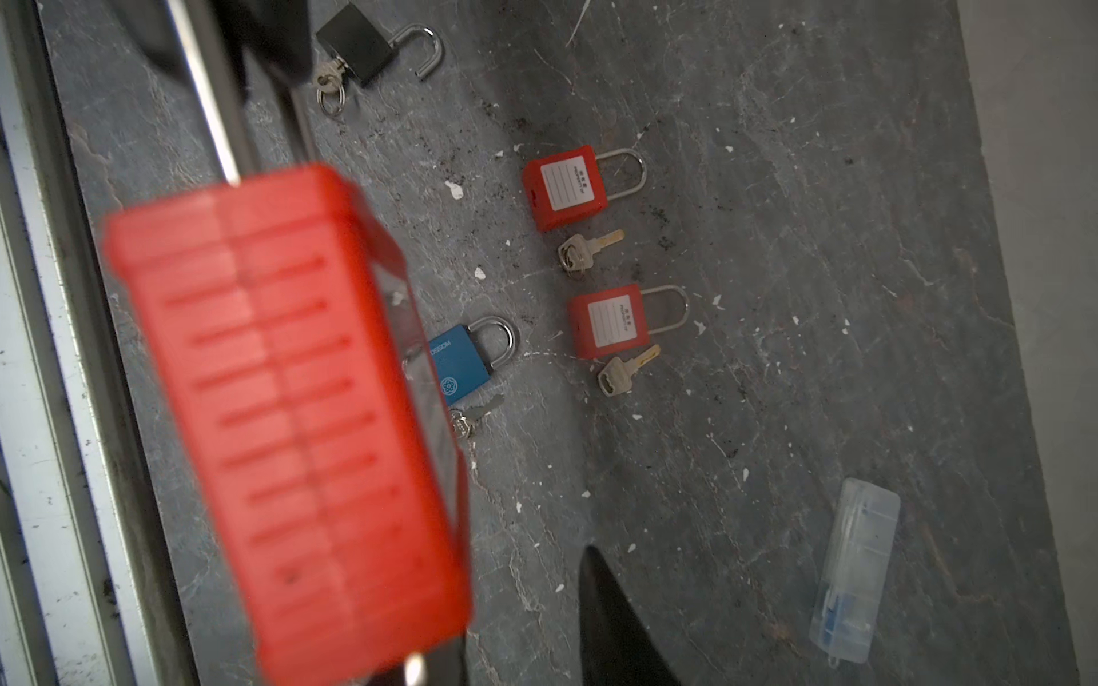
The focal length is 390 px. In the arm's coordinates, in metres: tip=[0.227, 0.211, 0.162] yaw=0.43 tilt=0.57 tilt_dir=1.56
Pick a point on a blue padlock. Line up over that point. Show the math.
Blue padlock: pixel (463, 373)
Spot straight below the gripper: (456, 438)
Error right in the picture ~ 0.002 m
Error up in the picture ~ 0.039 m
Picture right, in the arm's axes = (cos(yaw), sin(yaw)) = (cos(0.43), sin(0.43)) = (0.909, 0.417)
Picture up, in the arm's axes = (-sin(yaw), cos(yaw)) = (-0.417, 0.909)
Move = error right * picture right + error up * picture up = 0.002 * (0.909, 0.417) + 0.039 * (-0.417, 0.909) = (-0.014, 0.036) m
New position = tip + move = (0.227, 0.211) + (-0.014, 0.036) = (0.213, 0.247) m
Distance to move = sqrt((-0.014)**2 + 0.036**2) = 0.039 m
Already lined up (within 0.02 m)? 0.039 >= 0.02, so no
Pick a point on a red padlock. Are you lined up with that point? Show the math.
Red padlock: pixel (562, 179)
Spot straight below the gripper: (456, 438)
Error right in the picture ~ 0.064 m
Error up in the picture ~ 0.152 m
Picture right, in the arm's axes = (cos(yaw), sin(yaw)) = (cos(0.43), sin(0.43)) = (0.909, 0.417)
Picture up, in the arm's axes = (-sin(yaw), cos(yaw)) = (-0.417, 0.909)
Move = error right * picture right + error up * picture up = 0.064 * (0.909, 0.417) + 0.152 * (-0.417, 0.909) = (-0.005, 0.165) m
New position = tip + move = (0.227, 0.211) + (-0.005, 0.165) = (0.222, 0.376) m
Distance to move = sqrt((-0.005)**2 + 0.165**2) = 0.165 m
Lined up (within 0.02 m)? 0.165 >= 0.02, so no
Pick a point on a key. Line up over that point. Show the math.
Key: pixel (615, 377)
Spot straight below the gripper: (456, 438)
Error right in the picture ~ 0.109 m
Error up in the picture ~ 0.034 m
Picture right, in the arm's axes = (cos(yaw), sin(yaw)) = (cos(0.43), sin(0.43)) = (0.909, 0.417)
Picture up, in the arm's axes = (-sin(yaw), cos(yaw)) = (-0.417, 0.909)
Move = error right * picture right + error up * picture up = 0.109 * (0.909, 0.417) + 0.034 * (-0.417, 0.909) = (0.085, 0.076) m
New position = tip + move = (0.227, 0.211) + (0.085, 0.076) = (0.312, 0.287) m
Distance to move = sqrt(0.085**2 + 0.076**2) = 0.114 m
Already lined up (within 0.02 m)? 0.114 >= 0.02, so no
